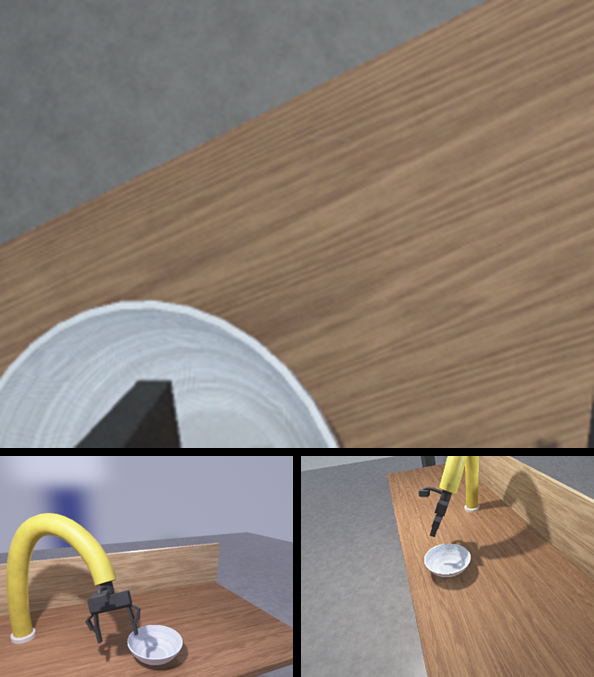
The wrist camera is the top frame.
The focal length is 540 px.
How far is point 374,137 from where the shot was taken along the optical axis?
0.273m

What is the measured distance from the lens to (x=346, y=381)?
0.259 m

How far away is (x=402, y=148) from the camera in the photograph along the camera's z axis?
0.267 meters

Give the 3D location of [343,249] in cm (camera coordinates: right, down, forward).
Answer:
(2.4, 1.3, 27.1)

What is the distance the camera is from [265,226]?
0.289 m

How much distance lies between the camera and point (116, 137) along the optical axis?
1124 mm

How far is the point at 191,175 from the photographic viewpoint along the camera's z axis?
1.022 ft

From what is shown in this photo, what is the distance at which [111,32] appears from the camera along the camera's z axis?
116.6cm

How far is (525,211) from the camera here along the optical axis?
0.239 m

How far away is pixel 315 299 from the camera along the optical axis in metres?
0.272
